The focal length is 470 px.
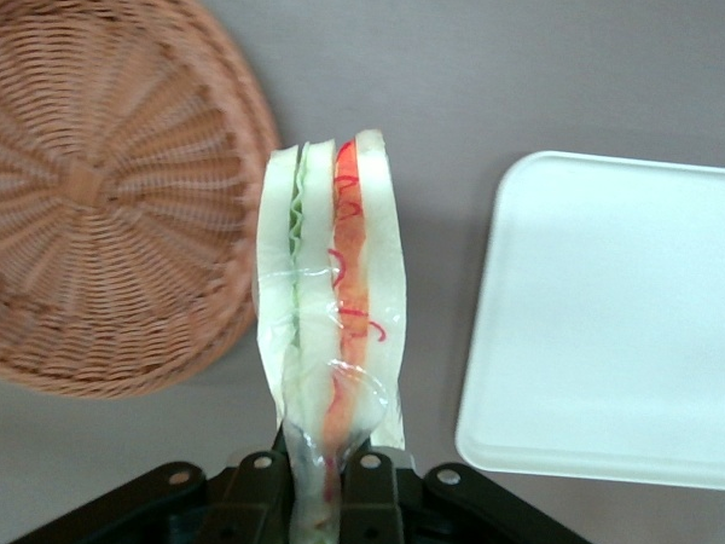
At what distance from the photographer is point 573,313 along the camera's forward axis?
36.4cm

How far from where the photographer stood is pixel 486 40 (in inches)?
12.25

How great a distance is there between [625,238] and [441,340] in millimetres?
157

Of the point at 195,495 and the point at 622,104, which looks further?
the point at 622,104

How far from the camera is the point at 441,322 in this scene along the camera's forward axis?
0.370 meters

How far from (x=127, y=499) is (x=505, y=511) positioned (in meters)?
0.080

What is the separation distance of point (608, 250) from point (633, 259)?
21 mm

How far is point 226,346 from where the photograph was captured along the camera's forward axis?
31.8cm

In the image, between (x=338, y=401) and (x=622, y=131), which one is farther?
(x=622, y=131)

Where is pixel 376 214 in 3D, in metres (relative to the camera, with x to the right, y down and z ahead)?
(0.005, -0.020, 0.164)

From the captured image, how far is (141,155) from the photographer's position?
321mm

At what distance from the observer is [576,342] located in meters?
0.371

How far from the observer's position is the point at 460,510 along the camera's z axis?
9.7cm

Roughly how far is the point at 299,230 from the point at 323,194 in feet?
0.059

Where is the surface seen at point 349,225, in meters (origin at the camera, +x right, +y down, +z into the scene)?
(-0.004, -0.016, 0.165)

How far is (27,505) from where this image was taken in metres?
0.431

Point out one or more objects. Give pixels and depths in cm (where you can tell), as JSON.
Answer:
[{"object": "cream tray", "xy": [615, 318], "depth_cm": 36.4}, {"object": "reddish-brown wicker basket", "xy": [91, 183], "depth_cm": 32.8}, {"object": "clear-wrapped sandwich", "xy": [330, 305]}]

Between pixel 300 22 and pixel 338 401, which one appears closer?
pixel 338 401
